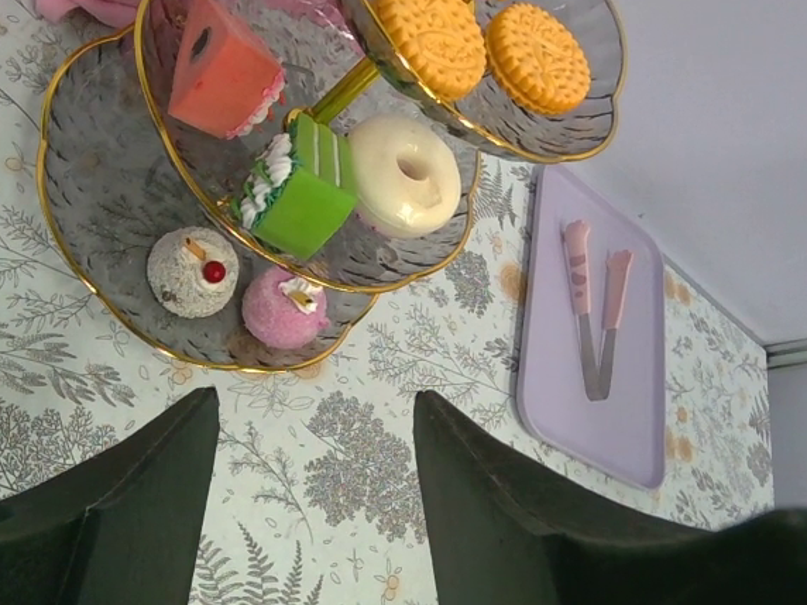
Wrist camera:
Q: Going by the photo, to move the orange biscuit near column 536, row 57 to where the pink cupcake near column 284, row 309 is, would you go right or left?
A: Left.
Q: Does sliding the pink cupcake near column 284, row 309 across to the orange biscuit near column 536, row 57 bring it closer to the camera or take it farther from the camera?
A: Closer.
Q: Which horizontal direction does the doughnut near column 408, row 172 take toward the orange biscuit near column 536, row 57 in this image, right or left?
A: Right.
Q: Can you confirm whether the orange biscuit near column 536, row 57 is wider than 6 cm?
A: No.
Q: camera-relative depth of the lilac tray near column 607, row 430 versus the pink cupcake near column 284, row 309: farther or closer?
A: Farther.
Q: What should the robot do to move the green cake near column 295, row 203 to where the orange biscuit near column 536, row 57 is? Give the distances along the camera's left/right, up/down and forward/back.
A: Right: 9.4 cm; up: 5.1 cm; back: 2.8 cm.
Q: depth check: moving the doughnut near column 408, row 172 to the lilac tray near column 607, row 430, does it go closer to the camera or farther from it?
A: Farther.
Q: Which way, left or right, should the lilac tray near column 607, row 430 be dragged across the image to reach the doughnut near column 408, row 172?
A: Left.
